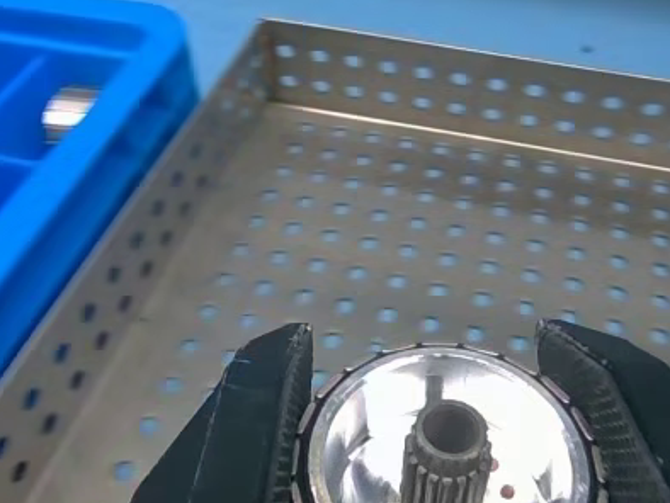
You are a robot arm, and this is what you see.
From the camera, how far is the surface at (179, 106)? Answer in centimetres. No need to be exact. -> 27 cm or so.
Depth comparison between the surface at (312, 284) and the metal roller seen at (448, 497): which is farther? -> The surface at (312, 284) is further away.
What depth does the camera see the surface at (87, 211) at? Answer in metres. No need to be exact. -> The camera is 0.22 m from the surface at (87, 211).
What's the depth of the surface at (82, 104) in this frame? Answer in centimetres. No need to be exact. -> Roughly 27 cm.
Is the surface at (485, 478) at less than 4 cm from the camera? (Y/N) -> N
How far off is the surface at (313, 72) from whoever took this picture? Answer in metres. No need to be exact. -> Looks like 0.31 m.
